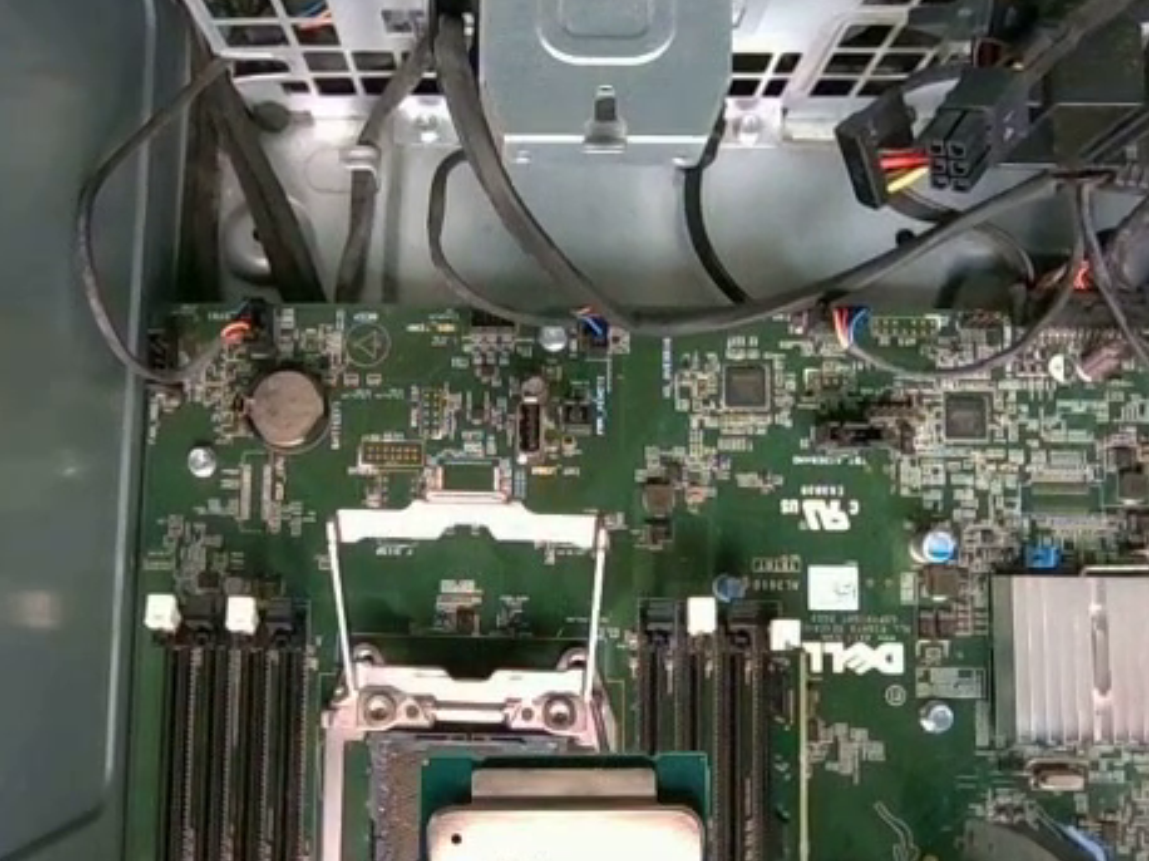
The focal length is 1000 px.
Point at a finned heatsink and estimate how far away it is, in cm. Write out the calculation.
Position in the image: (1092, 658)
Edge pixels: (1093, 576), (1093, 744)
Apparent size = 744 - 576 = 168 px
Actual size ~ 4.2 cm
Distance from the camera = focal length * actual size / apparent size = 1000 * 4.2 / 168 = 25.0 cm
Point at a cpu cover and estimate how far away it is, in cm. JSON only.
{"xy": [462, 513], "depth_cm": 26.3}
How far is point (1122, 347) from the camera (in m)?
0.257
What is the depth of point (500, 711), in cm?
25.3
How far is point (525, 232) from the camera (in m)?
0.213
